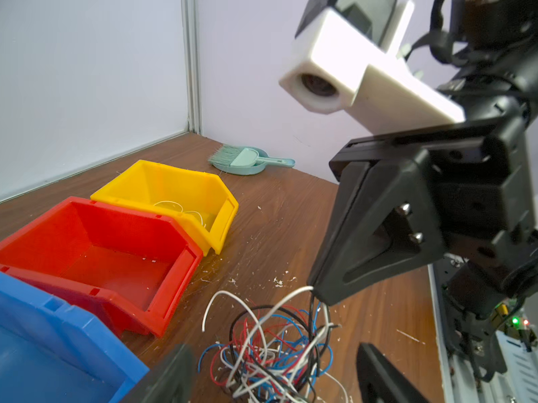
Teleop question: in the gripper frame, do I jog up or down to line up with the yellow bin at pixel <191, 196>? Down.
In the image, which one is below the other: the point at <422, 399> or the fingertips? The point at <422, 399>.
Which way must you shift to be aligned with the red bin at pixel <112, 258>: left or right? Left.
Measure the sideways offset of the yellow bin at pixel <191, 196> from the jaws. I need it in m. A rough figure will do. 0.15 meters left.
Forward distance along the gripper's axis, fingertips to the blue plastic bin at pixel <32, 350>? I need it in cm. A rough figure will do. 9 centimeters.
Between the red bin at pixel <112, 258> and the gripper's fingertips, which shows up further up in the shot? The red bin at pixel <112, 258>.
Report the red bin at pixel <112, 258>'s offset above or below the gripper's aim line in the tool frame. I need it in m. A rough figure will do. 0.11 meters down.
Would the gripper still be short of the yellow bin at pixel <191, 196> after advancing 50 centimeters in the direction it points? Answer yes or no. No.
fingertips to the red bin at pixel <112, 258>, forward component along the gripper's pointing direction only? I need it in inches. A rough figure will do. 8 inches.
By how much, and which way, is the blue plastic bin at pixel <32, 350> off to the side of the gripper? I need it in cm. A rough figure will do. 25 centimeters left.
